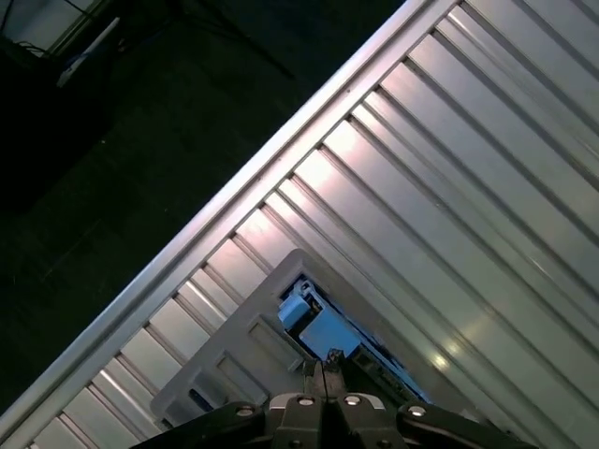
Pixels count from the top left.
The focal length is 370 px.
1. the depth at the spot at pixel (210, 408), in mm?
Roughly 318 millimeters.
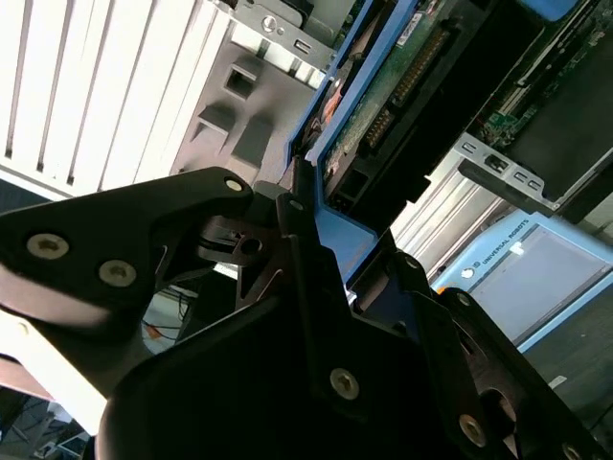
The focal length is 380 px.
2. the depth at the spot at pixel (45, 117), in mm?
Roughly 466 millimeters.
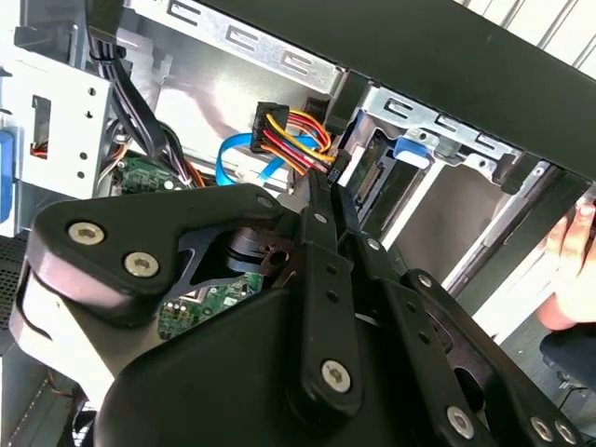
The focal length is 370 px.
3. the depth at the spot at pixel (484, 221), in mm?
Roughly 215 millimeters.
